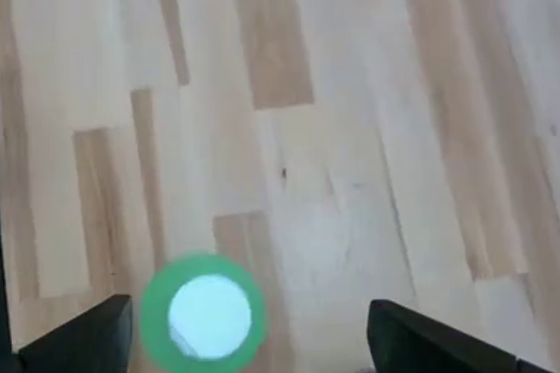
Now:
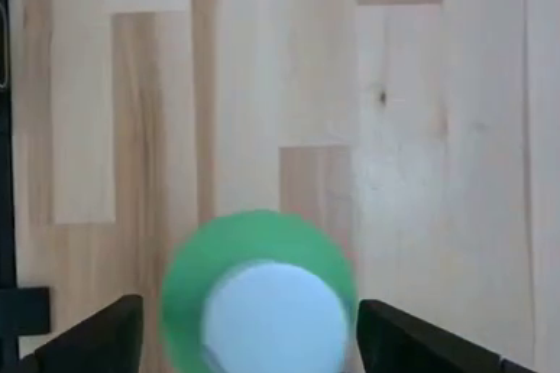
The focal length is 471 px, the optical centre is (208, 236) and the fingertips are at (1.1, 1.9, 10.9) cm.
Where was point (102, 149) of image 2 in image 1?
[74, 234]
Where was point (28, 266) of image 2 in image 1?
[20, 336]
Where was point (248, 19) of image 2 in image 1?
[177, 127]
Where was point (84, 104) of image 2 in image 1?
[57, 201]
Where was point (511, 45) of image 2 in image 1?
[368, 126]
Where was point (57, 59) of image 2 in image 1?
[33, 169]
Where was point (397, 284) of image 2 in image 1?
[316, 310]
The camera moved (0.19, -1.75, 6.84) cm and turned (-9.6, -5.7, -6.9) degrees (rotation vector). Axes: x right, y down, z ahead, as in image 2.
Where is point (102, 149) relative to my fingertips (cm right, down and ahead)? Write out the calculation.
Same point in image 1: (74, 234)
Lens distortion: small
Corrected for the turn = (74, 234) rotated by (9.6, 5.7, 6.9) degrees = (127, 142)
Parallax in x = 127 − 102 = 25 px
Pixels from centre = 127 − 208 = -81 px
Depth = (focal length × move right − pixels from centre × move ahead) ÷ parallax = (471 × 0.19 − (-81) × 6.84) ÷ 25 = (89.49 − (-554.04)) ÷ 25 = 643.53 ÷ 25 = 25.7 cm
Right of the camera = (x − centre x) × depth ÷ focal length = (102 − 208) × 25.7 ÷ 471 = -5.8 cm
Down from the camera = (y − centre y) × depth ÷ focal length = (149 − 236) × 25.7 ÷ 471 = -4.7 cm
From the fingertips = (right, down, depth) − fingertips = (-5.8, -4.7, 25.7) − (1.1, 1.9, 10.9) = (-6.9, -6.6, 14.8) cm
Would closing now pinch that exact spot? no
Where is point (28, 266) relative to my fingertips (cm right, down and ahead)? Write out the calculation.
Same point in image 1: (20, 336)
Lens distortion: small
Corrected for the turn = (20, 336) rotated by (9.6, 5.7, 6.9) degrees = (70, 235)
Parallax in x = 70 − 28 = 42 px
Pixels from centre = 70 − 208 = -138 px
Depth = (focal length × move right − pixels from centre × move ahead) ÷ parallax = (471 × 0.19 − (-138) × 6.84) ÷ 42 = (89.49 − (-943.92)) ÷ 42 = 1033.41 ÷ 42 = 24.6 cm
Right of the camera = (x − centre x) × depth ÷ focal length = (28 − 208) × 24.6 ÷ 471 = -9.4 cm
Down from the camera = (y − centre y) × depth ÷ focal length = (266 − 236) × 24.6 ÷ 471 = 1.6 cm
From the fingertips = (right, down, depth) − fingertips = (-9.4, 1.6, 24.6) − (1.1, 1.9, 10.9) = (-10.5, -0.3, 13.7) cm
Would closing now pinch that exact spot? no
